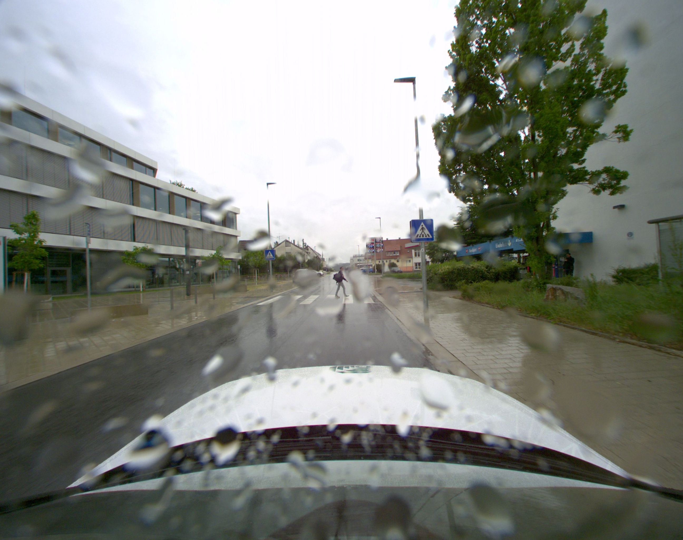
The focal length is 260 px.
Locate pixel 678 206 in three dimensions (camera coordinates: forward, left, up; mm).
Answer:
(10265, -13327, 2462)

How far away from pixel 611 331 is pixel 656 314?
670mm

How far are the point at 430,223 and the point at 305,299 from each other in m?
7.54

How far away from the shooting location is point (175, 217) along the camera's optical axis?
35064mm

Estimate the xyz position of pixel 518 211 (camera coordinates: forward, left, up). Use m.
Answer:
(10.02, -6.74, 2.20)

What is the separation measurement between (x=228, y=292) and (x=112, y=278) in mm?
19589

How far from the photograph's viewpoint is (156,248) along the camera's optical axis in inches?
1264

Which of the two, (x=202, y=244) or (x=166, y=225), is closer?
(x=166, y=225)

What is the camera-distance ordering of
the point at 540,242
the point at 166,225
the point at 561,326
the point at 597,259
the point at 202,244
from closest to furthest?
the point at 561,326 < the point at 540,242 < the point at 597,259 < the point at 166,225 < the point at 202,244

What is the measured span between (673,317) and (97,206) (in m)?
38.7

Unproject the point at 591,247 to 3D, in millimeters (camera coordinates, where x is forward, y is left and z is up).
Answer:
(13941, -13352, 1114)

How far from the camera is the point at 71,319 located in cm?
836

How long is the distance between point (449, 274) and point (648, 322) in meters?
10.7

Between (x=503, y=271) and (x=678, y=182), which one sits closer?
(x=678, y=182)

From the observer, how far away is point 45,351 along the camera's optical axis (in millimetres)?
5138

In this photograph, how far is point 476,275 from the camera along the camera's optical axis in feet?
49.6

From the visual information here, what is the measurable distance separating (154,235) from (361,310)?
34.2 m

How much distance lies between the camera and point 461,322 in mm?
6672

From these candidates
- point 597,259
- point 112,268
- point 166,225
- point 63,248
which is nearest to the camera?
point 597,259

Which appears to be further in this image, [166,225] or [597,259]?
[166,225]

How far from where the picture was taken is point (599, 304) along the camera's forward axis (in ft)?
18.0

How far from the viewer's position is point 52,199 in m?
23.1

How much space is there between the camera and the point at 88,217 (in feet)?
84.5
